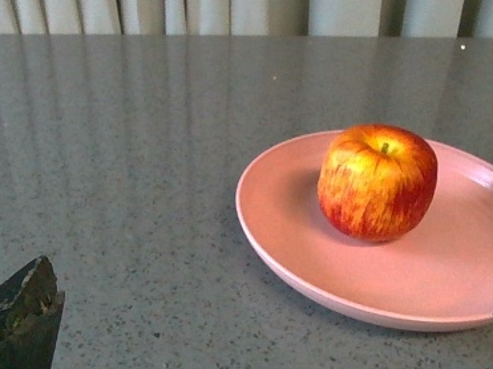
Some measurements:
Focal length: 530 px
A grasp on the apple at [376, 183] requires a jaw opening of about 2.6in.
The distance from the apple at [376, 183] to the plate at [432, 278] is 2.7in.
